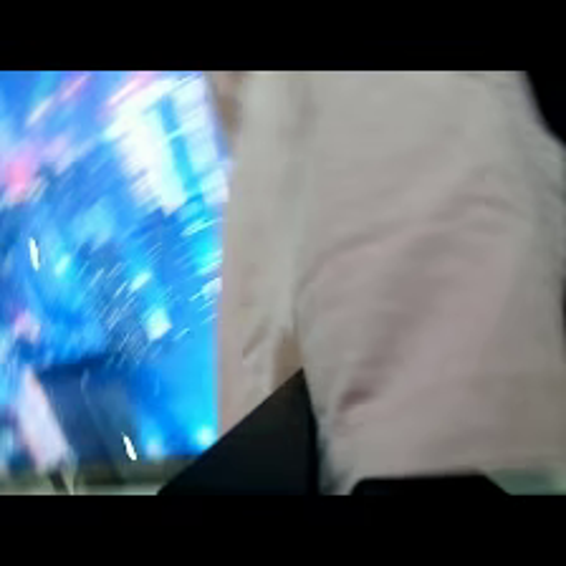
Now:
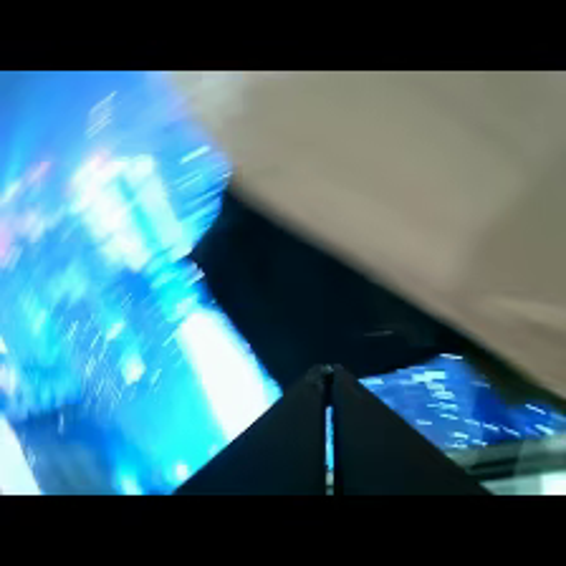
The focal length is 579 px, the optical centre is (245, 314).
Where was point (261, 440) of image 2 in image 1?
on the gripper
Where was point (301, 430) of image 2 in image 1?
on the gripper
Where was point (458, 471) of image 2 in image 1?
on the gripper
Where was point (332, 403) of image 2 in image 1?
on the gripper
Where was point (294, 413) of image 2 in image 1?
on the gripper
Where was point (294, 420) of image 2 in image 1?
on the gripper
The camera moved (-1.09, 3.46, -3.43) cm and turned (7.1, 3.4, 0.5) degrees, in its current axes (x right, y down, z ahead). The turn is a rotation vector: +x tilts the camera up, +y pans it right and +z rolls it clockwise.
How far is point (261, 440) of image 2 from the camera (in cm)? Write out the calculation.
Same point in image 1: it moves with the camera, so can't triangulate
Depth ≈ 11.7 cm
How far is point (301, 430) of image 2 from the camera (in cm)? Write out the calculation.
Same point in image 1: it moves with the camera, so can't triangulate
Depth ≈ 12.2 cm
